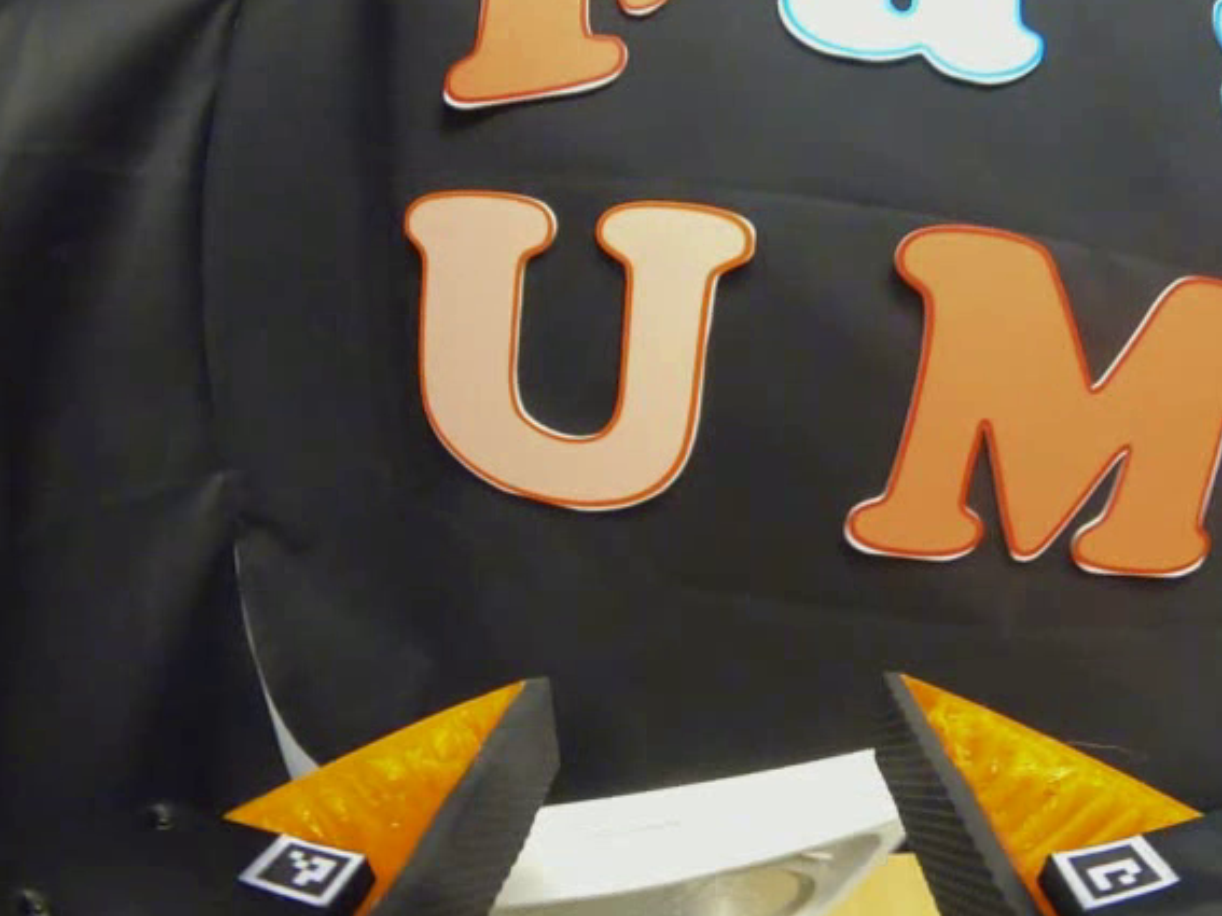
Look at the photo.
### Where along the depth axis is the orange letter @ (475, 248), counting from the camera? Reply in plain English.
Roughly 22.8 inches from the viewpoint.

